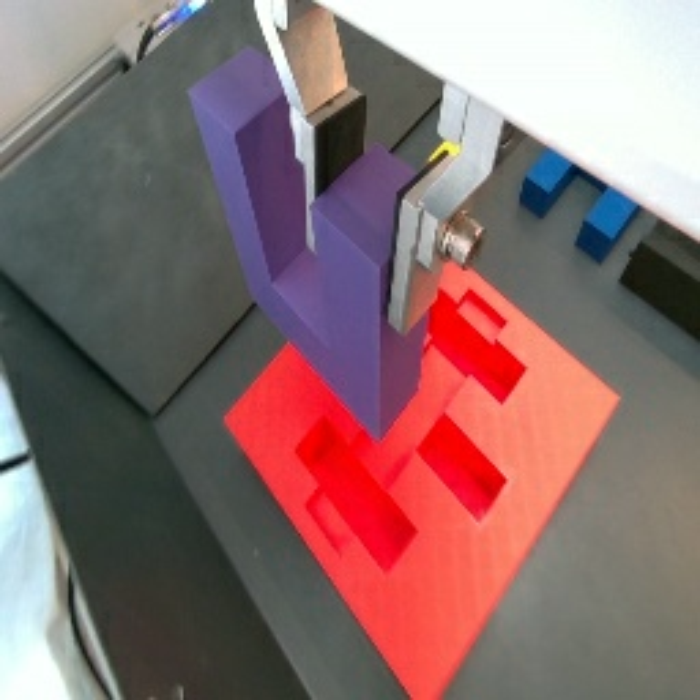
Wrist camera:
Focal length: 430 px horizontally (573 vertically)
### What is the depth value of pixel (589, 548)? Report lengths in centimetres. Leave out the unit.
34.2

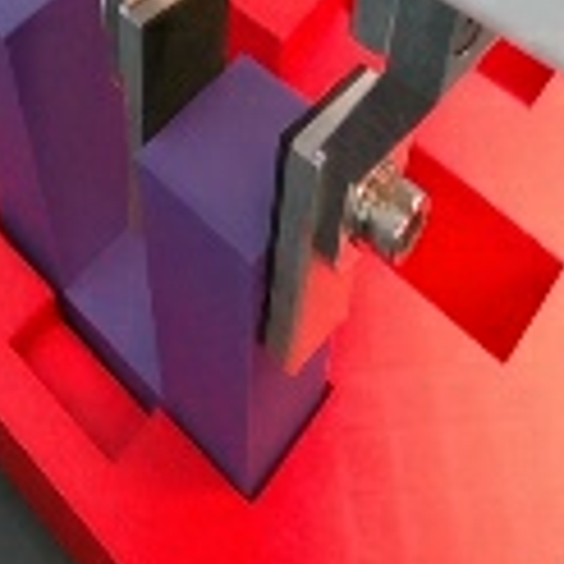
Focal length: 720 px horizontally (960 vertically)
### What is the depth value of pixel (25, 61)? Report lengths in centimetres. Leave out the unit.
16.2

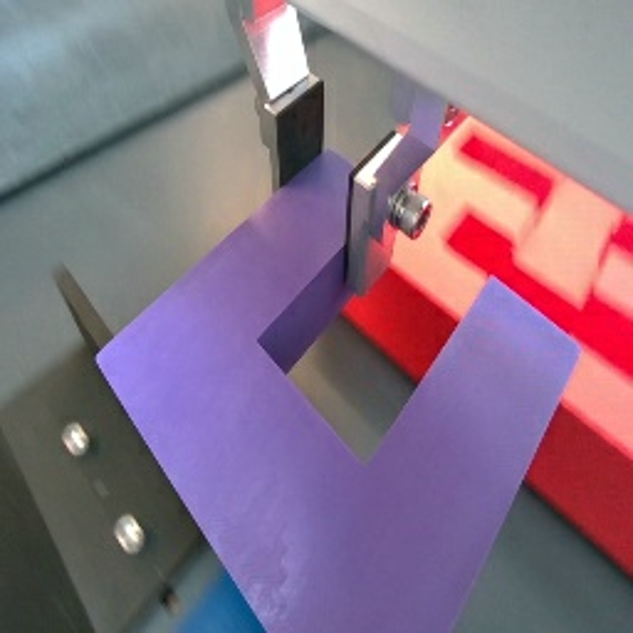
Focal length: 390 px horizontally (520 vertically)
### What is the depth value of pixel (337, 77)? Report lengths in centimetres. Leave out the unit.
41.9

